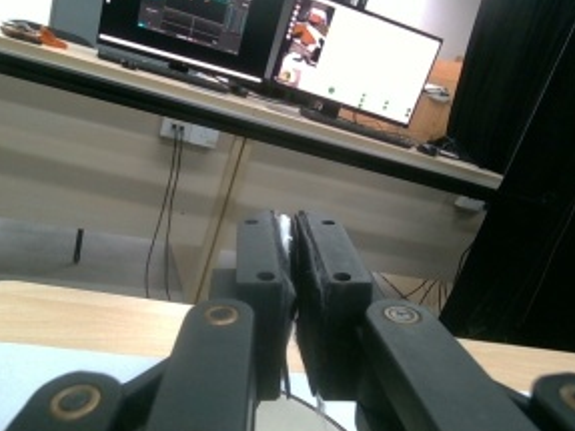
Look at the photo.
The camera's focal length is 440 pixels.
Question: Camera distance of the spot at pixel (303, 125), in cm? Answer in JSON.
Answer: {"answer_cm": 107.8}

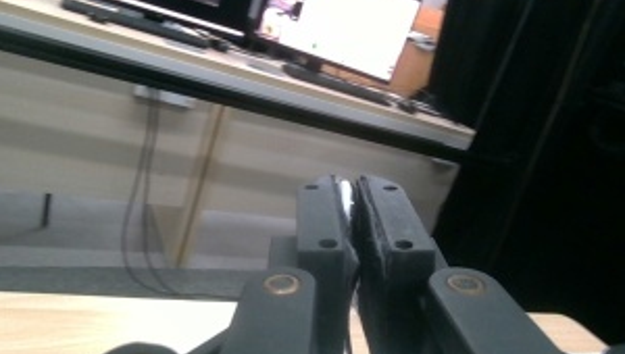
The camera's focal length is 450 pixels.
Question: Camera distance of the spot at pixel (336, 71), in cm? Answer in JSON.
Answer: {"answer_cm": 181.8}

